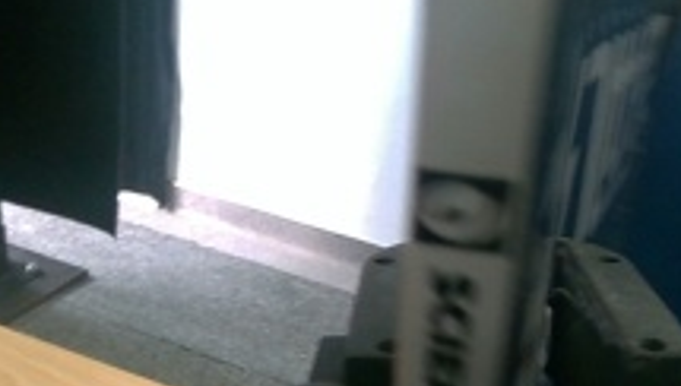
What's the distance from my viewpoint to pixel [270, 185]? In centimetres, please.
188
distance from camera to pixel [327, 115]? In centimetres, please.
175
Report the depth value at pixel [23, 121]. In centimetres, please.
146
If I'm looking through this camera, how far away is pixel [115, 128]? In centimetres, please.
146
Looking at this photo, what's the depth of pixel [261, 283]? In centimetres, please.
171
